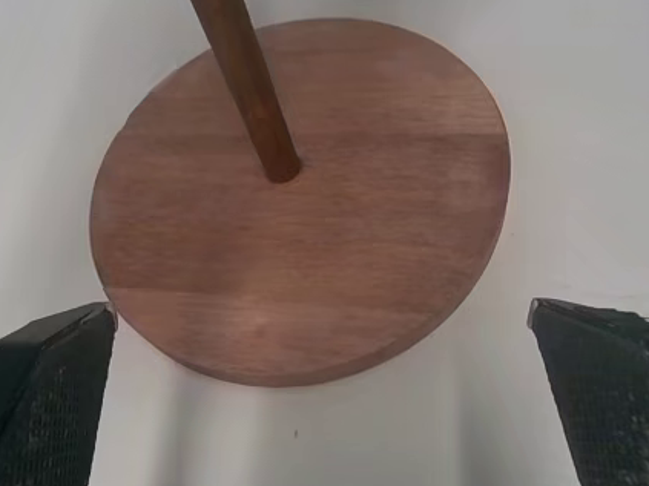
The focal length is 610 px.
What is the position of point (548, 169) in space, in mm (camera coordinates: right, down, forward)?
(70, -23, 196)

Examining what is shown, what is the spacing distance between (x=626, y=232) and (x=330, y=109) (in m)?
0.101

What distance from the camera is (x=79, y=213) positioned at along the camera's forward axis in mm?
230

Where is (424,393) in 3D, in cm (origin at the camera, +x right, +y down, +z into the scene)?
(2.8, 4.2, 17.0)

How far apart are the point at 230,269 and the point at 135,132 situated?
0.251 feet

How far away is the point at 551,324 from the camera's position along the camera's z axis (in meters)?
0.099

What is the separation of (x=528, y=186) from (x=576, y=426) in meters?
0.115

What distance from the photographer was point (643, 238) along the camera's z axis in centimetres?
17.9

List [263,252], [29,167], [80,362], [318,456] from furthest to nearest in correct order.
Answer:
1. [29,167]
2. [263,252]
3. [318,456]
4. [80,362]

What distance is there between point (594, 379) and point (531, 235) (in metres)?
0.105

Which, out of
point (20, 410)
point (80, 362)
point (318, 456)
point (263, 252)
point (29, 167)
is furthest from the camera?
point (29, 167)

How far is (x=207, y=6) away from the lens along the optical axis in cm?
14.1

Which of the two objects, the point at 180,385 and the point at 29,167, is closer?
the point at 180,385

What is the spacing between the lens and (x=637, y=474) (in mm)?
77

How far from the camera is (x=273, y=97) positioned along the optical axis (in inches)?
6.85

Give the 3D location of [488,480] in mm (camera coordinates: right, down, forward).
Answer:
(42, 61, 156)

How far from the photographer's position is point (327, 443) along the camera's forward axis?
0.169m

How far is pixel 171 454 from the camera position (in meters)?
0.176

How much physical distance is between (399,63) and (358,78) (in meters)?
0.015

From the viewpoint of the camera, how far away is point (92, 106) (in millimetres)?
257

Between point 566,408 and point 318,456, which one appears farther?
point 318,456

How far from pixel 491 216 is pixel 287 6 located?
13.5 cm

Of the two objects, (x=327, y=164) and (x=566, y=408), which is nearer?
(x=566, y=408)
